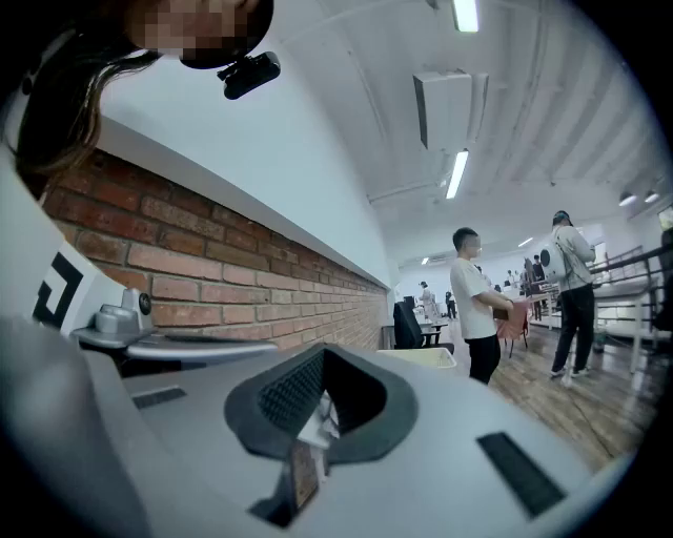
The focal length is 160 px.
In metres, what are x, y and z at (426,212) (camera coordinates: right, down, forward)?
(2.174, -1.279, 3.215)

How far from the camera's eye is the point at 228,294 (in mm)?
393

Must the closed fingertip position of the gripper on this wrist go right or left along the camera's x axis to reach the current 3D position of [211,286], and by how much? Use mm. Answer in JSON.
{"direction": "left", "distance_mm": 302}

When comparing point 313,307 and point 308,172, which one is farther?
point 313,307

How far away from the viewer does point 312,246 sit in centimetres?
71.8

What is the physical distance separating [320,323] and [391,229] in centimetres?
343.6

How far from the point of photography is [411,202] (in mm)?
2838

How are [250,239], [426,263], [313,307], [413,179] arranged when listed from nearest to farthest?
1. [250,239]
2. [313,307]
3. [413,179]
4. [426,263]

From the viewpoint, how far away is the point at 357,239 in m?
1.216

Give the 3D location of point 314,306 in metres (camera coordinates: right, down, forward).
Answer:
(-0.084, 0.190, 0.780)

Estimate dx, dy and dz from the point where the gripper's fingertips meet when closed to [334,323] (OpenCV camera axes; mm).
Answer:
(27, 286, 842)

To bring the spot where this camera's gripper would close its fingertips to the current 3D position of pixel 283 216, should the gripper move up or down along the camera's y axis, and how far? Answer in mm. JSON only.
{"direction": "up", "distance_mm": 211}

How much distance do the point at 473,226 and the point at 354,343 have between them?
12.269ft

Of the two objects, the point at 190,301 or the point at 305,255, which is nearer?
the point at 190,301

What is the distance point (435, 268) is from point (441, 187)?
2.715 m

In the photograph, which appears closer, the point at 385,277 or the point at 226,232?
the point at 226,232

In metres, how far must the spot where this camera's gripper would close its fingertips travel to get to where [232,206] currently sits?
0.451

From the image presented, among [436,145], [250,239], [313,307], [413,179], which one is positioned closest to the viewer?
[250,239]

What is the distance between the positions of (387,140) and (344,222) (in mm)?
1678

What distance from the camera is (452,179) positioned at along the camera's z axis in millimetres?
1870

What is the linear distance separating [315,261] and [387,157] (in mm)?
2099

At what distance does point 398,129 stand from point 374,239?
4.844 ft

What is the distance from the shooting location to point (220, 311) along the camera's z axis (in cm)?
36.1

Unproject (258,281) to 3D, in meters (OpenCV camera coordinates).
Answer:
(-0.243, 0.042, 0.497)

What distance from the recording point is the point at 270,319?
1.693ft

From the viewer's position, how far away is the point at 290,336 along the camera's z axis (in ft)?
1.922

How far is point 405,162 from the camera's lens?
2020mm
